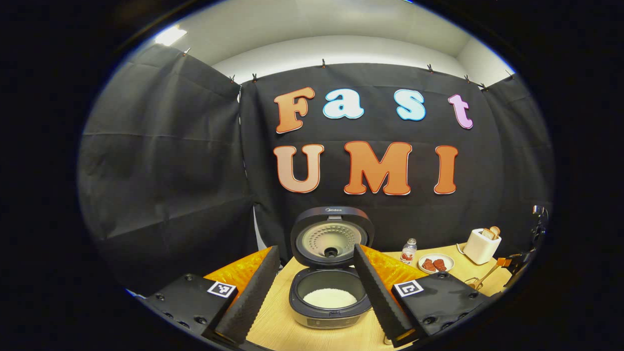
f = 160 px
For my depth test, please say which of the dark open rice cooker at pixel (329,292) and pixel (224,160) is the farther object.
(A) pixel (224,160)
(B) the dark open rice cooker at pixel (329,292)
Answer:
(A)
For my depth test, please say which of pixel (419,135) and pixel (273,94) is the farther object.
(A) pixel (273,94)
(B) pixel (419,135)
Answer:
(A)
Give me the depth of pixel (430,131).
(A) 68.6 centimeters
(B) 19.2 centimeters
(C) 36.3 centimeters
Answer:
(A)
Depth of pixel (342,149) from the viewer?
(A) 41.4 centimeters
(B) 84.7 centimeters
(C) 20.2 centimeters
Answer:
(B)
camera to pixel (393,97) distance pls
(A) 15.5 centimeters
(B) 33.9 centimeters
(C) 74.0 centimeters
Answer:
(C)
distance camera pixel (219,241)
(A) 148.6 centimeters
(B) 216.4 centimeters
(C) 70.0 centimeters
(D) 102.0 centimeters
Answer:
(C)
Distance from the dark open rice cooker at pixel (329,292) to pixel (342,149)?
(A) 26.2 centimeters
(B) 44.7 centimeters
(C) 76.4 centimeters
(D) 15.3 centimeters
Answer:
(C)
